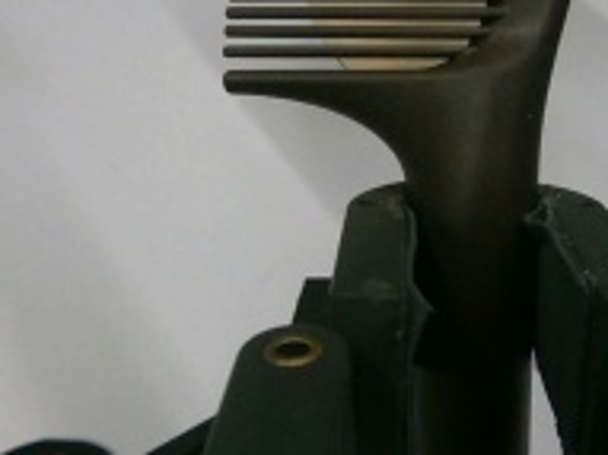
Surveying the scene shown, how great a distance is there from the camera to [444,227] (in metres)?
0.078

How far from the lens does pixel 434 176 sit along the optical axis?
0.077 m

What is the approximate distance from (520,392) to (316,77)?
0.148ft

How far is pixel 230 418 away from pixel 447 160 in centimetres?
3.6

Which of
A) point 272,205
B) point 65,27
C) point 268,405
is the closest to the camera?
point 268,405

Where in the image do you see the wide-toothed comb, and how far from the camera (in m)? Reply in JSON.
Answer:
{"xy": [440, 30], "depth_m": 0.075}

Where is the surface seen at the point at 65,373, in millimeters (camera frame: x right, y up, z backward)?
(-76, -47, -240)

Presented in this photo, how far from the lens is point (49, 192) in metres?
0.279

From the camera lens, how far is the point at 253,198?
0.897ft

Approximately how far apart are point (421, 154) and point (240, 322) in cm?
17.7

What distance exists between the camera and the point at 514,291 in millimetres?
79

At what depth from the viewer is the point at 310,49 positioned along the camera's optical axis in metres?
0.082

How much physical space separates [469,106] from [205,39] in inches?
10.41

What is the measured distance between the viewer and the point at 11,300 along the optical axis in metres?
0.256

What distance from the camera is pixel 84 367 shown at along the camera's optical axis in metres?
0.241

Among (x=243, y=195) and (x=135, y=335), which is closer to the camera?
(x=135, y=335)

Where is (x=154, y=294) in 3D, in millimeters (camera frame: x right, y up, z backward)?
(-51, -23, -254)

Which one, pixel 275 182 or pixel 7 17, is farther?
pixel 7 17
